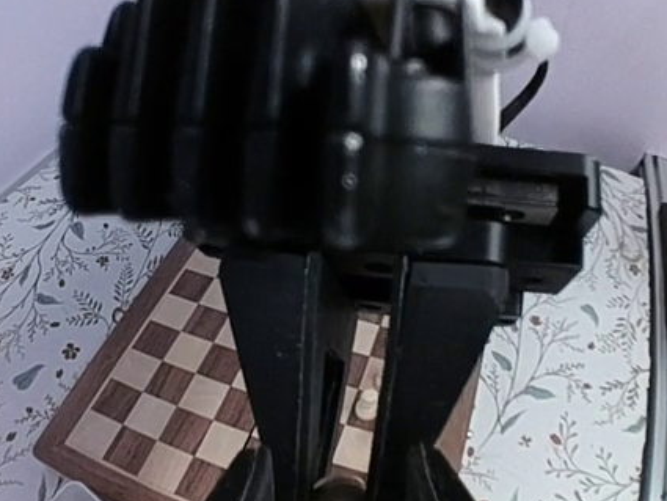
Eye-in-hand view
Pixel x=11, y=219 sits 20.9 in from the camera.
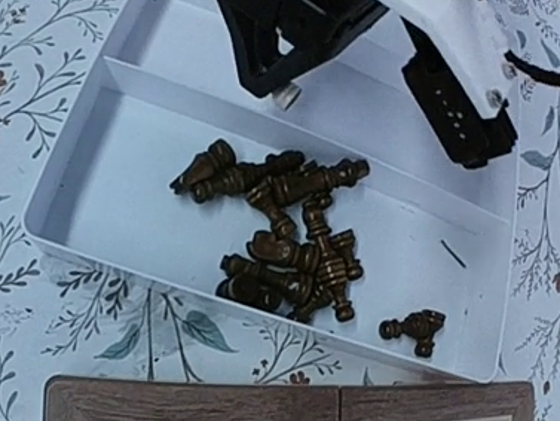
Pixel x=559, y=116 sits 15.9 in from the camera.
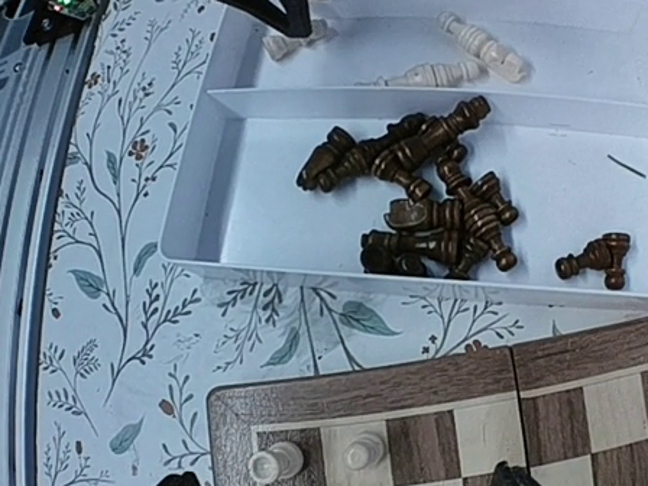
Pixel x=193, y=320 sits 10.4 in from the camera.
